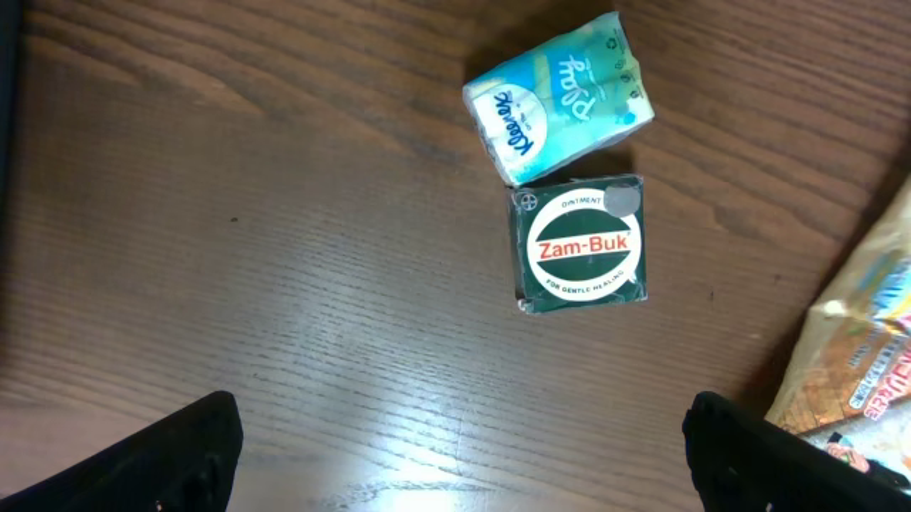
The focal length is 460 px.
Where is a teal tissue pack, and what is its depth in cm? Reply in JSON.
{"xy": [558, 101], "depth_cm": 20.2}
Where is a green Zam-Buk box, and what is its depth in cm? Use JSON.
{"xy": [577, 228], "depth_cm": 22.3}
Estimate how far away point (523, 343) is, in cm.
25.9
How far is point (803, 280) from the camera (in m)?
0.257
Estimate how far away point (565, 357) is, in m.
0.261
